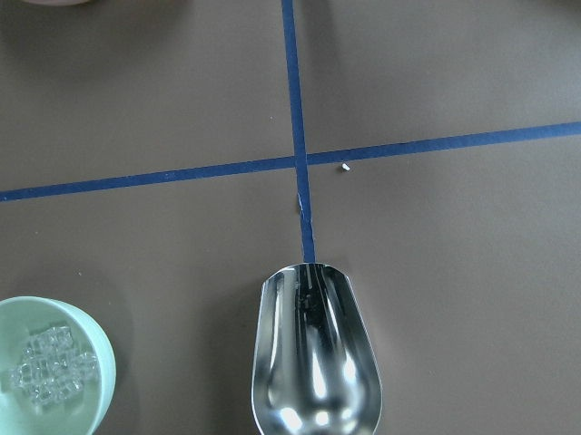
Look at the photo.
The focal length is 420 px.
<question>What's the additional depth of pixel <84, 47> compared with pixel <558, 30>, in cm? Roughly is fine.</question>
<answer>6 centimetres</answer>
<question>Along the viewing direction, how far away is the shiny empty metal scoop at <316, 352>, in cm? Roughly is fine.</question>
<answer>33 centimetres</answer>
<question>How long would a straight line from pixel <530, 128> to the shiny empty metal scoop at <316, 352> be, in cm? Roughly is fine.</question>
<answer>25 centimetres</answer>
